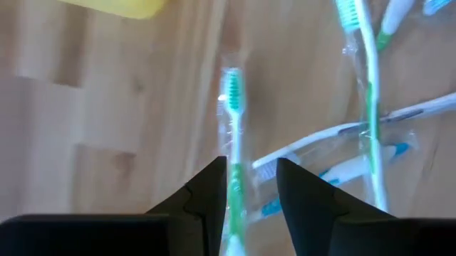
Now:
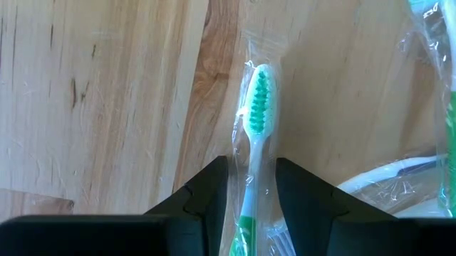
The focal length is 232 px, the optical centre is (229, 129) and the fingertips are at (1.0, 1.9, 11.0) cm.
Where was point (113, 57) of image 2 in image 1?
[160, 62]
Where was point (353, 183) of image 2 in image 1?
[308, 138]
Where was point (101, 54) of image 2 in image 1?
[153, 61]
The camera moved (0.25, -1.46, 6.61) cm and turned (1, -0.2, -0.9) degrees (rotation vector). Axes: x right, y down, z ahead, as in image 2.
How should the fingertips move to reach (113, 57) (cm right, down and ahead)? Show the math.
In image 1: (160, 62)
Lens distortion: small
With the camera's turn undone = (160, 62) rotated by (-1, 0.2, 0.9) degrees = (162, 65)
Shift in x = 162 − 113 = 49 px
Pixels from centre = 162 − 229 = -67 px
Depth = (focal length × move right − pixels from centre × move ahead) / shift = (232 × 0.25 − (-67) × 6.61) / 49 = (58 − (-442.87)) / 49 = 500.87 / 49 = 10.2 cm
Right of the camera = (x − centre x) × depth / focal length = (113 − 229) × 10.2 / 232 = -5.1 cm
Down from the camera = (y − centre y) × depth / focal length = (57 − 129) × 10.2 / 232 = -3.2 cm
From the fingertips = (right, down, depth) − fingertips = (-5.1, -3.2, 10.2) − (1.0, 1.9, 11.0) = (-6.1, -5.1, -0.8) cm
Is that point where the fingertips would close? no
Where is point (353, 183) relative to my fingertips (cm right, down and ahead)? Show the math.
In image 1: (308, 138)
Lens distortion: small
With the camera's turn undone = (308, 138) rotated by (-1, 0.2, 0.9) degrees = (309, 143)
Shift in x = 309 − 353 = -44 px
Pixels from centre = 309 − 229 = 80 px
Depth = (focal length × move right − pixels from centre × move ahead) / shift = (232 × 0.25 − 80 × 6.61) / (-44) = (58 − 528.8) / (-44) = -470.8 / (-44) = 10.7 cm
Right of the camera = (x − centre x) × depth / focal length = (353 − 229) × 10.7 / 232 = 5.7 cm
Down from the camera = (y − centre y) × depth / focal length = (183 − 129) × 10.7 / 232 = 2.5 cm
From the fingertips = (right, down, depth) − fingertips = (5.7, 2.5, 10.7) − (1.0, 1.9, 11.0) = (4.7, 0.6, -0.3) cm
Is that point where the fingertips would close? maybe
